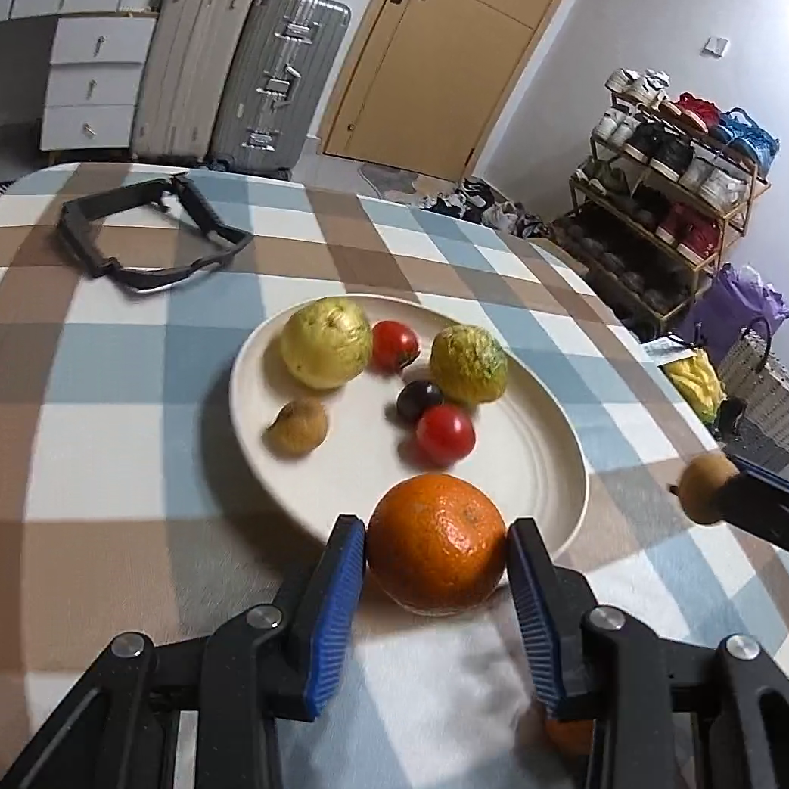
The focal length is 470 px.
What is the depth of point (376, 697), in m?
0.170
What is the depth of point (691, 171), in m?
1.496
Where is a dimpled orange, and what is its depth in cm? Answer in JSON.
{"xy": [437, 551], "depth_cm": 12.2}
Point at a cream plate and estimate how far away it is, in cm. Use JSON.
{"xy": [554, 456], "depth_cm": 31.4}
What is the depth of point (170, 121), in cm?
130.9
